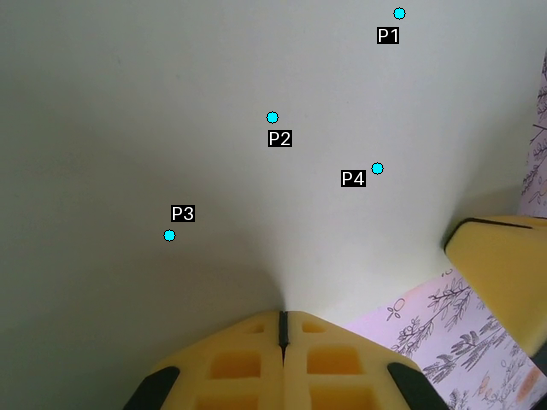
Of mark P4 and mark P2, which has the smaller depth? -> mark P2
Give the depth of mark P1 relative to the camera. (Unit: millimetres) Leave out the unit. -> 83
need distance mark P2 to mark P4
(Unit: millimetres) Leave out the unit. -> 39
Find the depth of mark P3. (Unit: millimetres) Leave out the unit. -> 69
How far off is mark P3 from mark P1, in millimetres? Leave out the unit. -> 77
